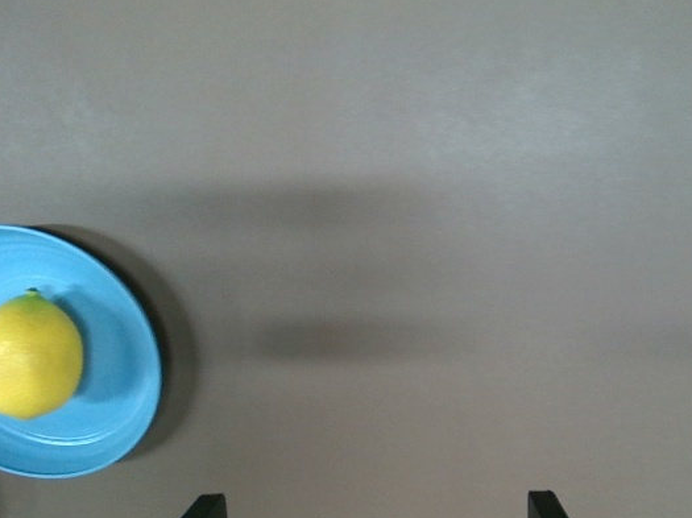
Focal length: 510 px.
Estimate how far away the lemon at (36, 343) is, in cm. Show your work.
Actual size: about 8.9 cm
Edges: (36, 290), (36, 417)
Size in the image = 417 - 290 = 127 px
Depth = focal length * actual size / size in the image = 510 * 8.9 / 127 = 35.7 cm
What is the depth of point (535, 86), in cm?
33.8
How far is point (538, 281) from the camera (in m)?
0.374
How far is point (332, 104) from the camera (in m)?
0.344
